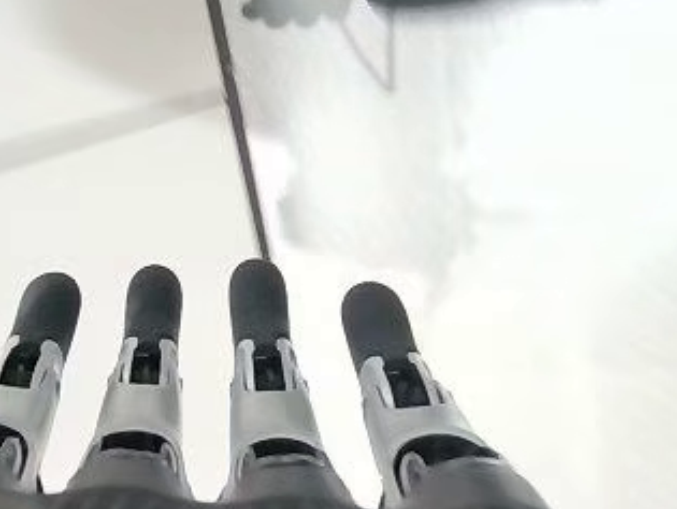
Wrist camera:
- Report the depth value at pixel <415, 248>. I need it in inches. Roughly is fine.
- around 23 in
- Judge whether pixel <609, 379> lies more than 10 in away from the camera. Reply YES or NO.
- YES
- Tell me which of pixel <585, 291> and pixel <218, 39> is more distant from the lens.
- pixel <585, 291>
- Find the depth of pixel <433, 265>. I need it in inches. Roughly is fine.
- around 23 in
